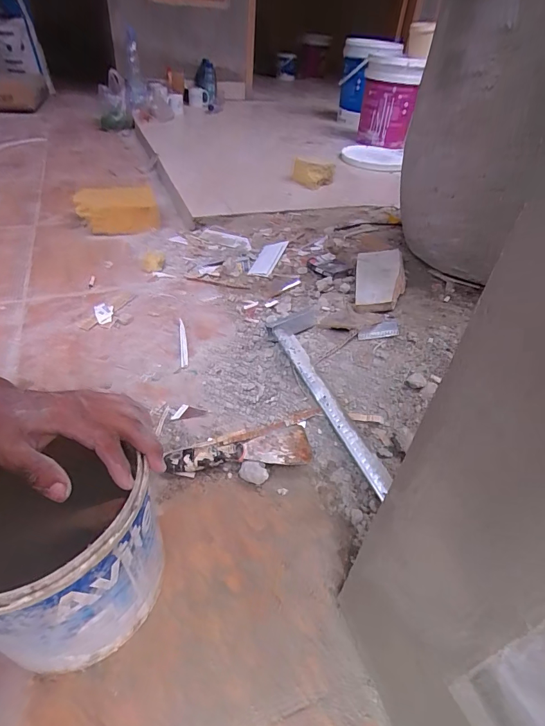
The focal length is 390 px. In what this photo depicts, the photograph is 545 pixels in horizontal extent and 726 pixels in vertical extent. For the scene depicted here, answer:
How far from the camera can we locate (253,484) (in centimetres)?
52.8

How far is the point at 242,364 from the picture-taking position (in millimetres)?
687

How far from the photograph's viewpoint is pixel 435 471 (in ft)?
0.786

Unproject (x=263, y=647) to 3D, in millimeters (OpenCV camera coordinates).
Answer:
(-9, 289, 397)

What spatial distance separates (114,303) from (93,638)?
60.9 cm

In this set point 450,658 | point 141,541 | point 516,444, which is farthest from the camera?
point 141,541

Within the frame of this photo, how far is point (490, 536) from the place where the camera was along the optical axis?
0.212 meters

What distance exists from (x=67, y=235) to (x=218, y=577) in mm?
945

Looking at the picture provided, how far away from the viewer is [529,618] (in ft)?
0.648

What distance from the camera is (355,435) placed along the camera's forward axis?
54.5cm

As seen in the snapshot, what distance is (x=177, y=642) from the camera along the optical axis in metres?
0.394

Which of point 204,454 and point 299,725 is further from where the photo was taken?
point 204,454

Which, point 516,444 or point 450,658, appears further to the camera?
point 450,658

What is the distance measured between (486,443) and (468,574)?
0.300 ft

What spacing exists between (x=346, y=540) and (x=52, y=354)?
569 millimetres

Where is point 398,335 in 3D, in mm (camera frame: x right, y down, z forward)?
(218, -47, 676)

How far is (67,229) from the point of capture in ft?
3.368

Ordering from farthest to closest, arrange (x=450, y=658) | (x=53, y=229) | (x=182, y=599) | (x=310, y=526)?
(x=53, y=229), (x=310, y=526), (x=182, y=599), (x=450, y=658)

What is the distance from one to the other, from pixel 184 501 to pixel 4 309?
56.9 cm

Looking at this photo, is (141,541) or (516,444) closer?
(516,444)

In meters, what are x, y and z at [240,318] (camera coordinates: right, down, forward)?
(-0.067, -0.092, 0.800)

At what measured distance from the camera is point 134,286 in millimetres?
849

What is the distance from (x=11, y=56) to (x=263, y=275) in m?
2.052
